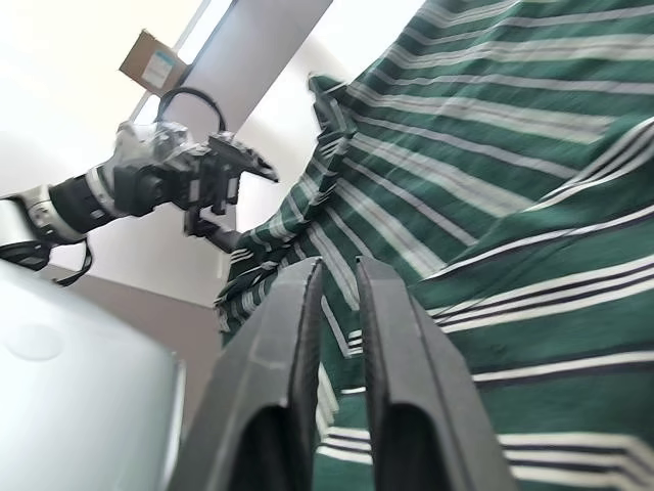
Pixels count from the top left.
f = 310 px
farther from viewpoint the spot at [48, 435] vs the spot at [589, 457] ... the spot at [48, 435]
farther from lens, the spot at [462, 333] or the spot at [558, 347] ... the spot at [462, 333]
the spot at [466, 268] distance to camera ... 13.1cm
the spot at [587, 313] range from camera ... 9.6cm
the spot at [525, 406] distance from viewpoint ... 9.6cm
